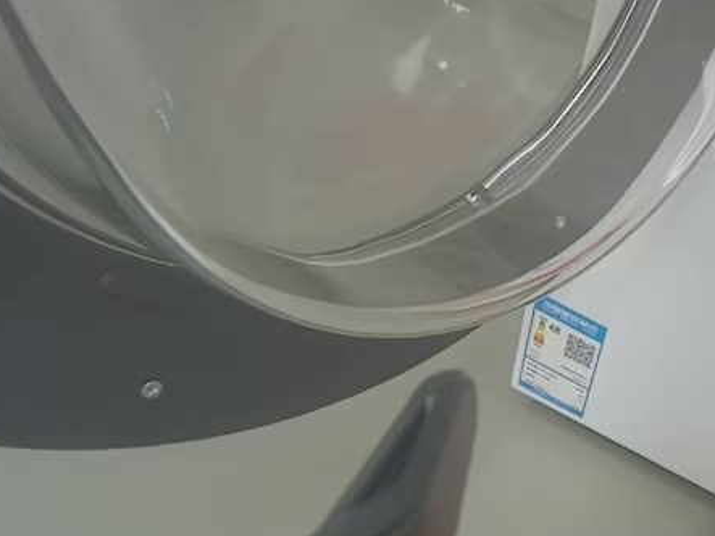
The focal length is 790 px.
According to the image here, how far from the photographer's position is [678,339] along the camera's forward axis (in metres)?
0.57

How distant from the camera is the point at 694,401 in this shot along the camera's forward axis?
58.7 cm

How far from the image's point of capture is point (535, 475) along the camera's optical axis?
67.1cm

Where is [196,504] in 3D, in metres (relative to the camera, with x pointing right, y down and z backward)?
(-0.115, 0.179, -0.663)

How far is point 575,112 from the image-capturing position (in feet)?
1.17

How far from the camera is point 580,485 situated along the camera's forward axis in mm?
661

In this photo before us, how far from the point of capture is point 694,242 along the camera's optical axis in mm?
522

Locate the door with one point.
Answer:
[125, 55]

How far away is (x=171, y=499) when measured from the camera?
669 mm

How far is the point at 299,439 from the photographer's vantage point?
2.336ft
